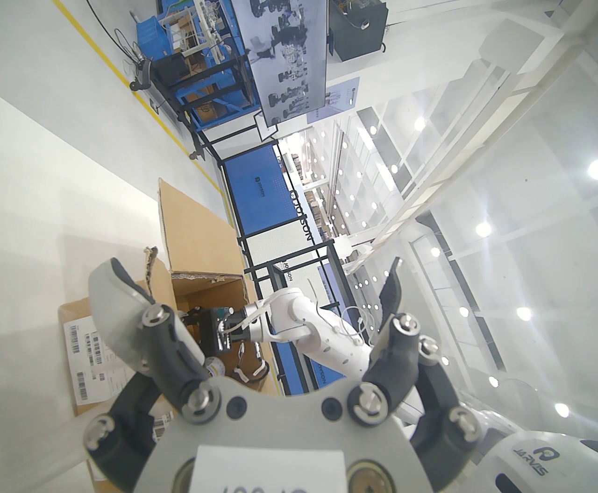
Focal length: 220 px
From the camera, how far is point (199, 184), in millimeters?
2771 mm or so.
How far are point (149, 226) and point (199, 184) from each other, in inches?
Roughly 99.3 in in a straight line.
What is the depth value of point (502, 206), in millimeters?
Looks like 4075 mm.
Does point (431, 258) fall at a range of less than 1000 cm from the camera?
yes
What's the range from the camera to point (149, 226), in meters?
The depth is 0.499 m.
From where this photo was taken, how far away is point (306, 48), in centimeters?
It's roughly 212.5 cm from the lens.
